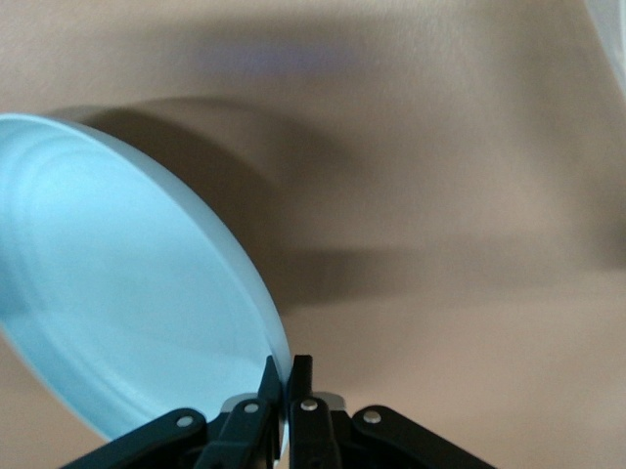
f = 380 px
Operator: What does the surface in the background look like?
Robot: It is a plain tan or beige surface with some soft shadows across it.
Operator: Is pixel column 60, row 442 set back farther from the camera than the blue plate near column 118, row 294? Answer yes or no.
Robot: yes
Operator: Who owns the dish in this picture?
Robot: I can't tell who owns it from the photo.
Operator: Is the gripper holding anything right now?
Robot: Yes, its black fingers are pinching the rim of a round, light blue dish that looks like a plate.
